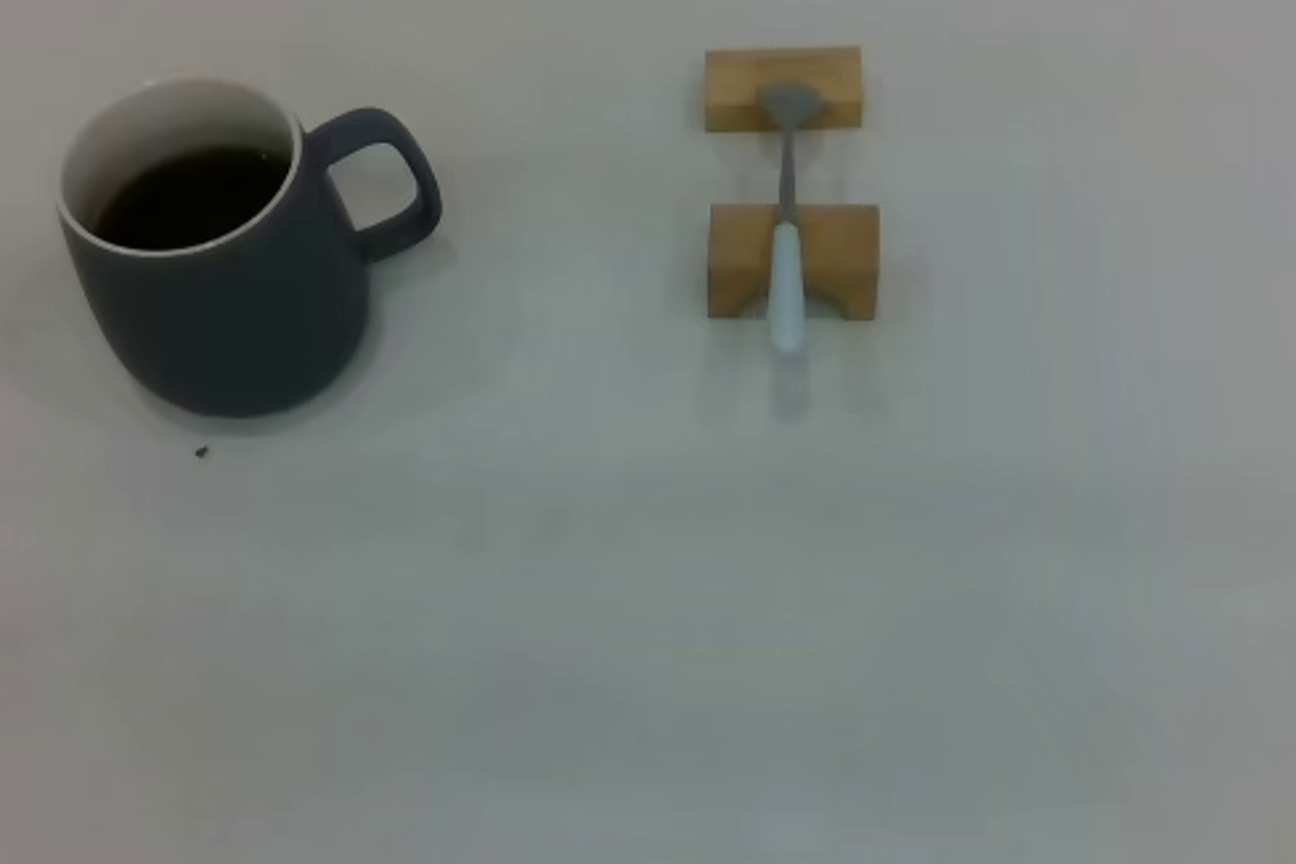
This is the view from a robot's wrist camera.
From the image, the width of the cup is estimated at 4 in.
